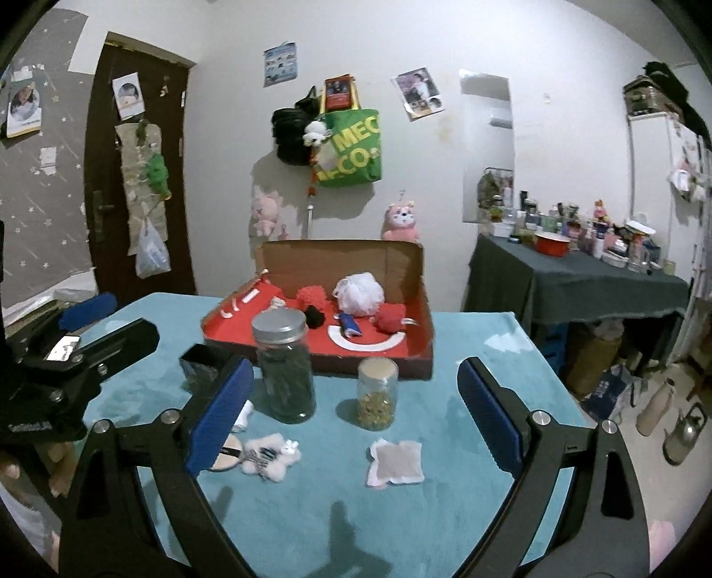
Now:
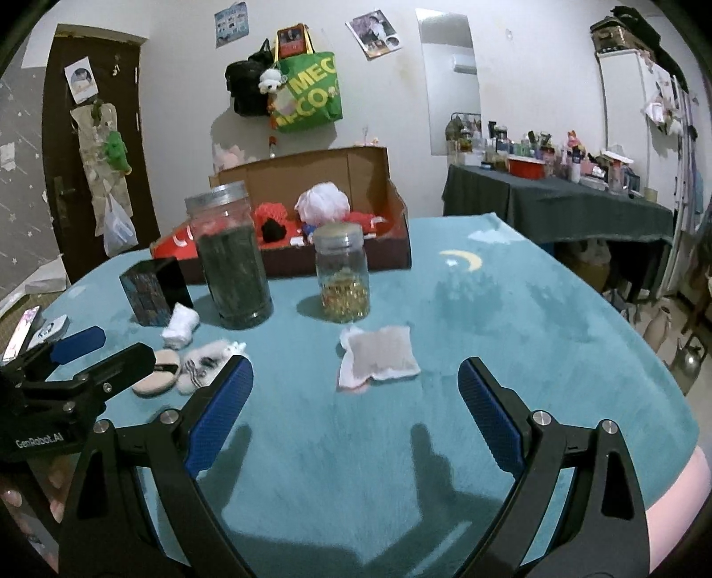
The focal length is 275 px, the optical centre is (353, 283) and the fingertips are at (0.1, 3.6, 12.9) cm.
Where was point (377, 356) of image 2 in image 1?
[395, 465]
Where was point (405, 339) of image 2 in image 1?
[417, 453]
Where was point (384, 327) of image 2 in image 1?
[403, 441]
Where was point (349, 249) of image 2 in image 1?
[386, 386]
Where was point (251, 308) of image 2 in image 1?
[300, 410]
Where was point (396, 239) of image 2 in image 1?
[423, 360]
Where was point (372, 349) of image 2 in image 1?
[392, 459]
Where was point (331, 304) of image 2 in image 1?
[365, 418]
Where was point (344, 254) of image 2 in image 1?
[382, 391]
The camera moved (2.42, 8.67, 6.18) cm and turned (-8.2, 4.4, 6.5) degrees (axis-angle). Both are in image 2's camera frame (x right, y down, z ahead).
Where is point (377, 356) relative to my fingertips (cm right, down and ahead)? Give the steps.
Match in image 1: (395, 465)
Lens distortion: too large to triangulate
Depth ~ 17.9 cm
Right of the camera ~ 1.6 cm
Down from the camera ~ 4.9 cm
From the fingertips = (right, down, depth) - fingertips = (1.6, 4.9, 17.9) - (0.1, 3.6, 12.9) = (1.5, 1.3, 5.0) cm
Is that point where the fingertips would close? no
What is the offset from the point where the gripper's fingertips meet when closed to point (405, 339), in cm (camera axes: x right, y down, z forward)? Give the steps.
Match in image 1: (417, 453)
Lens distortion: too large to triangulate
Depth ~ 19.1 cm
Right of the camera = (x - centre x) * depth / focal length = (405 - 353) * 19.1 / 275 = 3.6 cm
Down from the camera = (y - centre y) * depth / focal length = (339 - 283) * 19.1 / 275 = 3.9 cm
From the fingertips = (right, down, depth) - fingertips = (3.6, 3.9, 19.1) - (0.1, 3.6, 12.9) = (3.5, 0.3, 6.2) cm
Is that point where the fingertips would close? no
